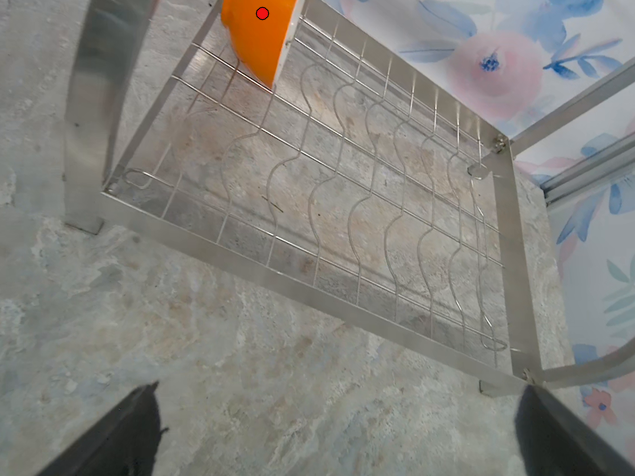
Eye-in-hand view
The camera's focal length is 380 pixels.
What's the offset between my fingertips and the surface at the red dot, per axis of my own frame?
5.3 cm left, 6.8 cm up and 24.8 cm forward.

